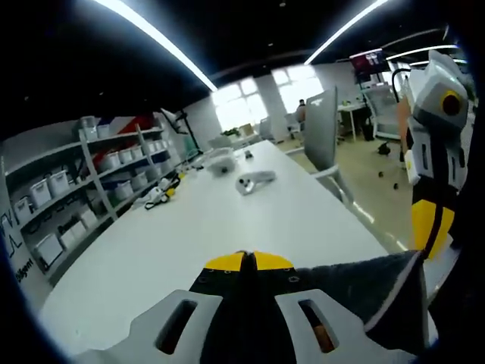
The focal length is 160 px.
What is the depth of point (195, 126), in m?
5.24
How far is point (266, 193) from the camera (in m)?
0.45
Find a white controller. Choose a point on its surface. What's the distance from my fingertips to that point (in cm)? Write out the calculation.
Where the fingertips would meet: at (242, 243), depth: about 12.4 cm
White controller: at (246, 182), depth: about 49.1 cm
Ahead = object depth - fingertip depth = 49.1 - 12.4 = 36.7 cm
Right of the fingertips: about 0.7 cm
Down from the fingertips: about -4.8 cm
Total distance = sqrt(ahead^2 + right^2 + down^2) = sqrt(36.7^2 + 0.7^2 + (-4.8)^2) = 37.0 cm
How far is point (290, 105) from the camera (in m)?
5.10
